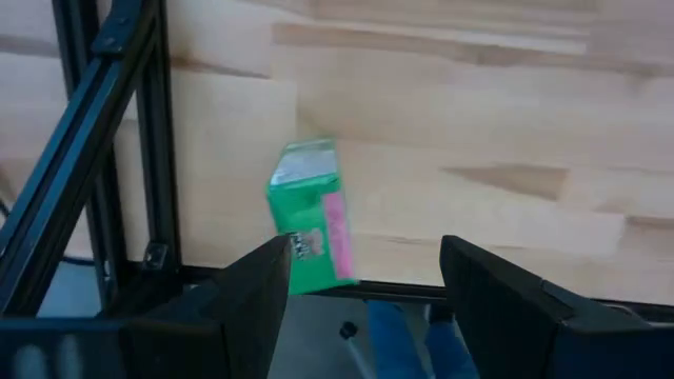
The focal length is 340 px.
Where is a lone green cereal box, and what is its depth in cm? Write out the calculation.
Pixel: (309, 215)
Edge pixels: (275, 223), (345, 209)
Size in pixels = √((345 − 275)² + (223 − 209)²) = 71 px
True size ≈ 4.0 cm
Depth = focal length × true size ÷ size in pixels = 340 × 4.0 ÷ 71 = 19.2 cm
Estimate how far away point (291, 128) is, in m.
0.30
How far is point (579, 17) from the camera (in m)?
0.27
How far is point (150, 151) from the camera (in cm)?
28.9
